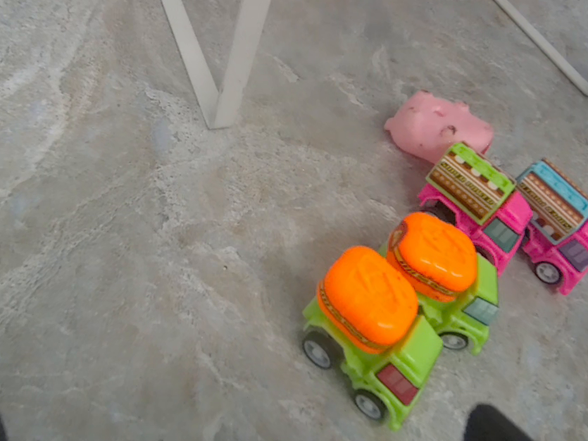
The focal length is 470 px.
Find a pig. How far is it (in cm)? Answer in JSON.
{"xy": [436, 125], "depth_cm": 23.4}
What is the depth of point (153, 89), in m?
0.23
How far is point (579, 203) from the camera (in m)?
0.21
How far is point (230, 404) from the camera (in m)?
0.16
